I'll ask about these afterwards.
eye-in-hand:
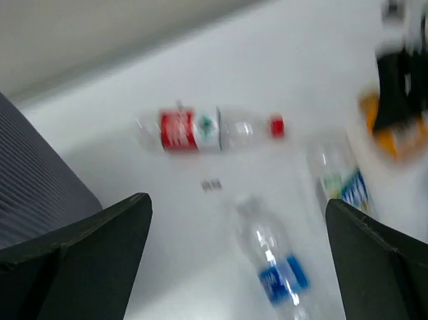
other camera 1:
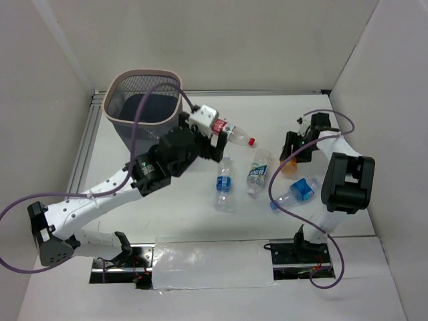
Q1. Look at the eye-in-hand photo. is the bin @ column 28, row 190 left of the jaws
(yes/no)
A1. yes

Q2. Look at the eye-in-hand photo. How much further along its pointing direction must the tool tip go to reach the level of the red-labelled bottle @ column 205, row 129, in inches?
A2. around 10.6 inches

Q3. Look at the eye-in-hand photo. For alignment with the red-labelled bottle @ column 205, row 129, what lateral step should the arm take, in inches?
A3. 2.5 inches to the left

